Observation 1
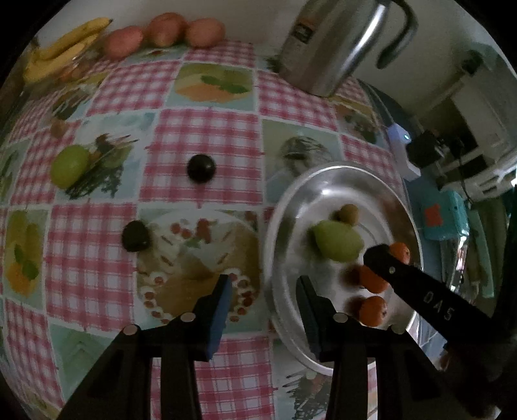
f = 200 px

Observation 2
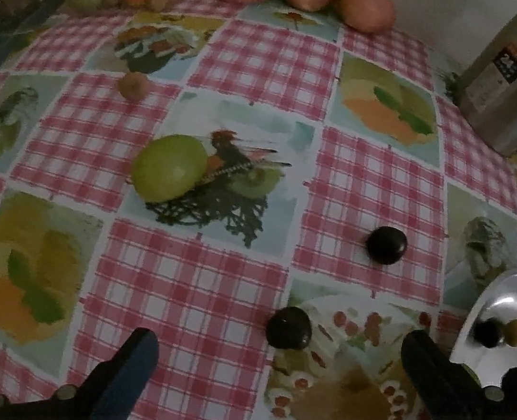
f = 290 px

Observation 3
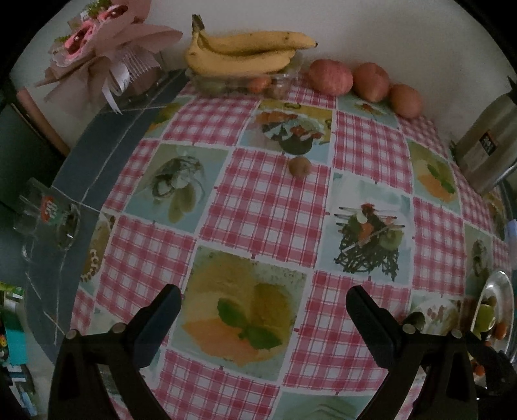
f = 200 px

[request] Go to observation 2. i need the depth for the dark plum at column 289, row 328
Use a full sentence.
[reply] The depth of the dark plum at column 289, row 328 is 6.0 in.
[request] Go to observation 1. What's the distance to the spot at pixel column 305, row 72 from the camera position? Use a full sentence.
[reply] The camera sees the spot at pixel column 305, row 72 at a depth of 9.2 in.
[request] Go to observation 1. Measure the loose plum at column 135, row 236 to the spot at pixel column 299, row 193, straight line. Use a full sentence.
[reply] The distance separating the loose plum at column 135, row 236 and the spot at pixel column 299, row 193 is roughly 5.9 in.
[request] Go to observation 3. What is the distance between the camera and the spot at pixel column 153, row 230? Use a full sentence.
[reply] The camera sees the spot at pixel column 153, row 230 at a depth of 8.1 in.
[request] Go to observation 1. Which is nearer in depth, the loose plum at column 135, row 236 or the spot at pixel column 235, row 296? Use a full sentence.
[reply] Between the loose plum at column 135, row 236 and the spot at pixel column 235, row 296, the lens is nearest to the loose plum at column 135, row 236.
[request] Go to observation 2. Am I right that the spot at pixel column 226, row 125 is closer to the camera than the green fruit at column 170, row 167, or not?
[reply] No.
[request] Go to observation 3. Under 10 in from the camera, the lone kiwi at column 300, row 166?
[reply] Yes.
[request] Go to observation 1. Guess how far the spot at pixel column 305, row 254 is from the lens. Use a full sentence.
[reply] The spot at pixel column 305, row 254 appears at a camera distance of 7.7 in.
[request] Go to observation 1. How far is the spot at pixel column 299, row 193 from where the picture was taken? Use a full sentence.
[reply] The spot at pixel column 299, row 193 sits 7.2 in from the camera.
